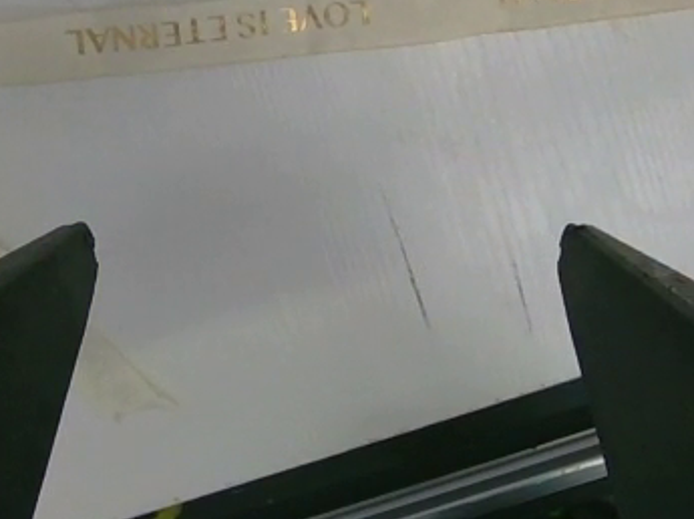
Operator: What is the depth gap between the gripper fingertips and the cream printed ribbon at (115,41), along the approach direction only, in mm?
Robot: About 138 millimeters.
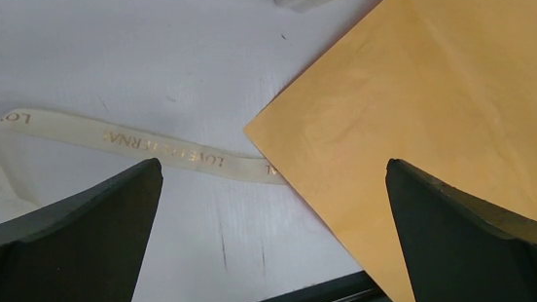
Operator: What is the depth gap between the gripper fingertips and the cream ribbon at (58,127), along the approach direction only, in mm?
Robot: About 114 millimeters.
